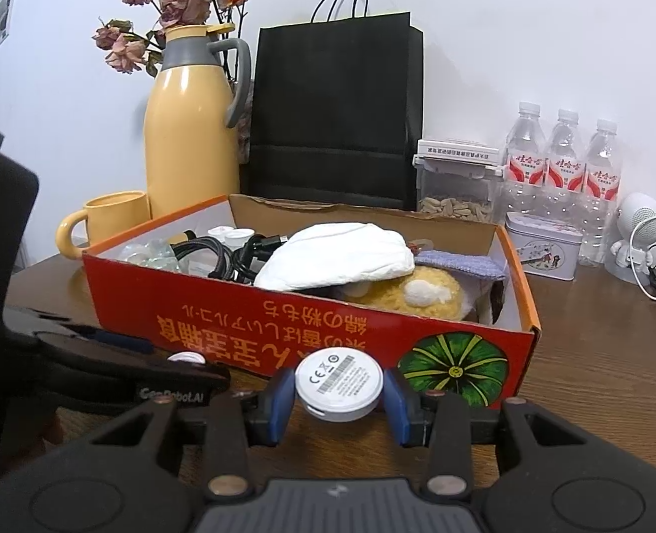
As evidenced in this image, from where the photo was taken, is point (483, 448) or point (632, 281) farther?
point (632, 281)

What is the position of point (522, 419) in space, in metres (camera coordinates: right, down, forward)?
(0.046, 0.036, 0.074)

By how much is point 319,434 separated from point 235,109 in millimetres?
403

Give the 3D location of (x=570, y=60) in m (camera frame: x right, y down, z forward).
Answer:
(0.363, -0.322, 0.413)

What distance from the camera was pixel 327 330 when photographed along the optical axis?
0.640 ft

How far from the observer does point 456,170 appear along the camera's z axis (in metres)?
0.420

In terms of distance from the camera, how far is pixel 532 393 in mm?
216

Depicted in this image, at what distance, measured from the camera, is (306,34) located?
0.476 metres

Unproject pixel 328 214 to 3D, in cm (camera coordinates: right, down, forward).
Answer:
(0.1, -5.8, 41.3)

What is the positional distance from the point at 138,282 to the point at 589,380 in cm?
34.0

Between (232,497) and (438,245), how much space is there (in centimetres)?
36.2

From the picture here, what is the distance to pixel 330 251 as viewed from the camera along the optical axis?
0.265 metres

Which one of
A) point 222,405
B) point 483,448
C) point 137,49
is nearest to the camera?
point 222,405

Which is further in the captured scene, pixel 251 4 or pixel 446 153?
pixel 251 4

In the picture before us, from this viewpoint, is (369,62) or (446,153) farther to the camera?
(369,62)

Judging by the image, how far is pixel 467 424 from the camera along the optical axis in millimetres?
76

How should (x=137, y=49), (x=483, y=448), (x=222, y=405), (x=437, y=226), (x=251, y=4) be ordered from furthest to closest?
(x=251, y=4)
(x=137, y=49)
(x=437, y=226)
(x=483, y=448)
(x=222, y=405)

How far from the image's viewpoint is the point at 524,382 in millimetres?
230

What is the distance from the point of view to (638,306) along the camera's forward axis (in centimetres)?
34.1

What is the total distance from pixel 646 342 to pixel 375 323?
0.313 metres

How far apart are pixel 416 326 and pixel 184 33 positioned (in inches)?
18.82

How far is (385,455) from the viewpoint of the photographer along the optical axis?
17.5cm

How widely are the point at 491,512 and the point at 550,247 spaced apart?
44.3cm
